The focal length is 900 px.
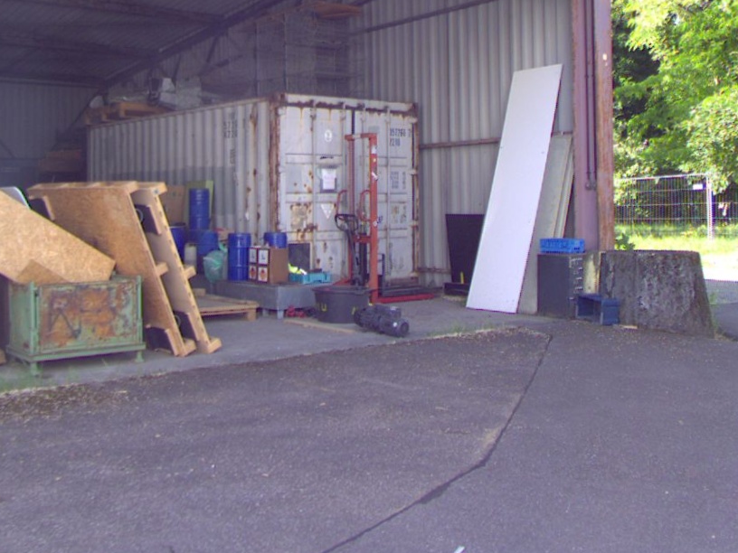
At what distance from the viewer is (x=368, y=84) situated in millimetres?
13775

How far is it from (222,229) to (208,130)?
5.05ft

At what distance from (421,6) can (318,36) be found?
1528 mm

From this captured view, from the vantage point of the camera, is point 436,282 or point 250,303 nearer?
point 250,303

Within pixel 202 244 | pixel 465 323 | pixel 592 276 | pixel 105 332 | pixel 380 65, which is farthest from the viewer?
pixel 380 65

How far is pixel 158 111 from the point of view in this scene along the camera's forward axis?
1342cm

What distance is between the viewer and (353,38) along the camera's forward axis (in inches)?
533

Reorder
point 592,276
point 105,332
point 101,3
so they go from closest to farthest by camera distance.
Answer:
point 105,332, point 592,276, point 101,3

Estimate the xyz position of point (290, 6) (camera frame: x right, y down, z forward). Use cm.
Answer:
(-120, -396, 1336)

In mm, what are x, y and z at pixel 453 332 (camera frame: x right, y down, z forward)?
(801, 503, 8888)

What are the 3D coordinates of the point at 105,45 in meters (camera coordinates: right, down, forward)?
(-5.39, -4.54, 17.64)

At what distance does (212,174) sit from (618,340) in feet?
19.7

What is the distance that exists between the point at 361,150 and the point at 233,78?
3330mm

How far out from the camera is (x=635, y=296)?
9892 millimetres

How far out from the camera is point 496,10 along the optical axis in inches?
463

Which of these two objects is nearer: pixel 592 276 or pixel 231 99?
pixel 592 276

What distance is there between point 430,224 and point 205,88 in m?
4.30

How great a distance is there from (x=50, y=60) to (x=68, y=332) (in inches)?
558

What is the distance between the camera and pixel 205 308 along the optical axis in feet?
30.7

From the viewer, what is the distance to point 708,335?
966 centimetres

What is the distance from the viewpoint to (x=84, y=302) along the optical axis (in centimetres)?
696

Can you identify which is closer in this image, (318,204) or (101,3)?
(318,204)

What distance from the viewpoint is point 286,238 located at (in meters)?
10.8
